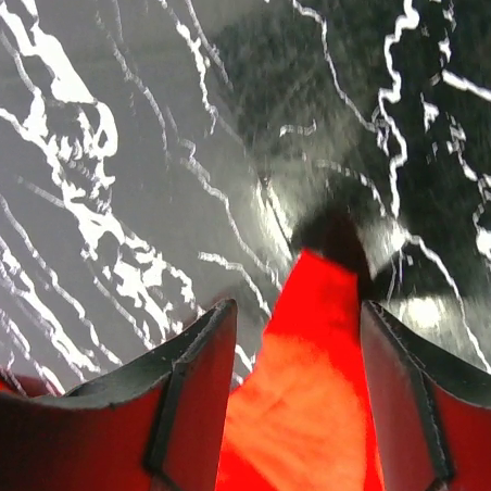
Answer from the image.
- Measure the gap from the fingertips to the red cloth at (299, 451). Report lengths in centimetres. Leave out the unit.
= 9.5
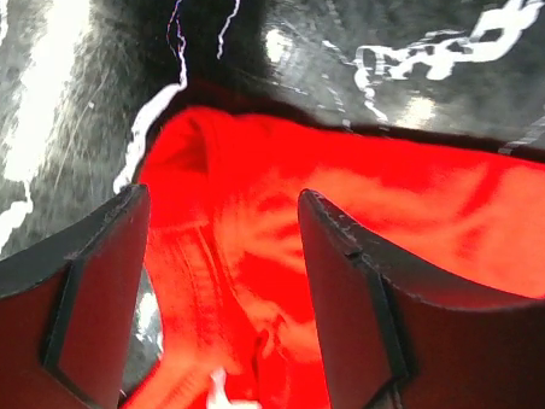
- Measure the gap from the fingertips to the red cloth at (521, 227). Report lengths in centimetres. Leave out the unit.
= 13.4
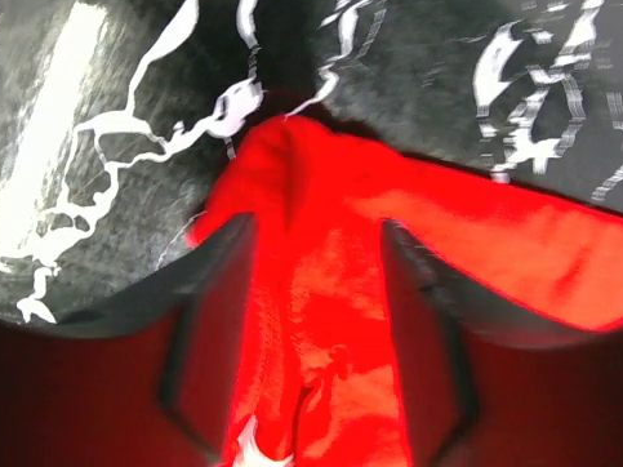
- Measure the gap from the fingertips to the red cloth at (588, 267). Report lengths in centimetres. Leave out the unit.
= 13.1
